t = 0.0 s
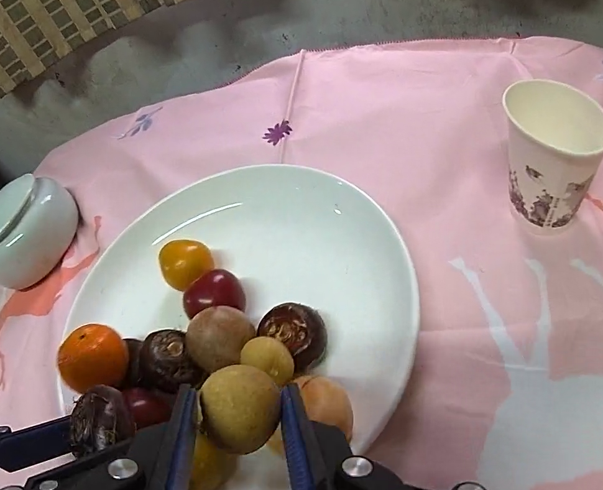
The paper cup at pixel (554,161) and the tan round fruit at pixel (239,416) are 198 millimetres apart.
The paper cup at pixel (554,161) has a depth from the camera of 172 millimetres.
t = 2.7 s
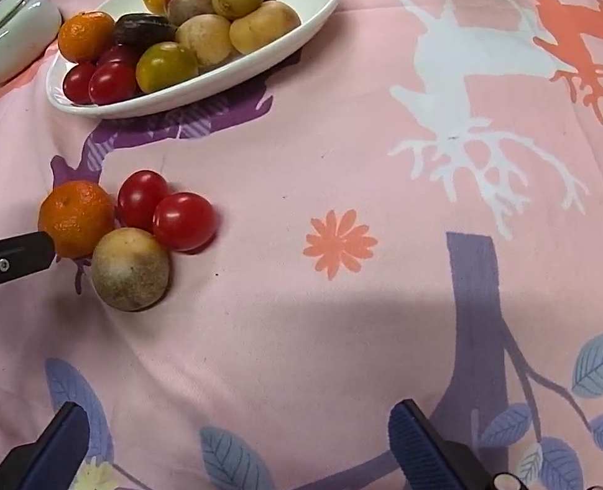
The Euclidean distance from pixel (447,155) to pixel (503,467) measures 150 millimetres.
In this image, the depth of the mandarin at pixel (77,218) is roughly 175 millimetres.
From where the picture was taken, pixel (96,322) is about 180 millimetres away.
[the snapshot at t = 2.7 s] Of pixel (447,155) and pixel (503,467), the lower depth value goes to pixel (503,467).
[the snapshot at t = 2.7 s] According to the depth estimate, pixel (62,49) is 219 millimetres from the camera.
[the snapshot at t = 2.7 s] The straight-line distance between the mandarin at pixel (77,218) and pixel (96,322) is 58 millimetres.
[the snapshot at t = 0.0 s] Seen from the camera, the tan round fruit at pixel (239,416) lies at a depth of 104 millimetres.
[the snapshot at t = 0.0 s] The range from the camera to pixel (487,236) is 237 millimetres.
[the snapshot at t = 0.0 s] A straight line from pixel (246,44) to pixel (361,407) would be 882 millimetres long.
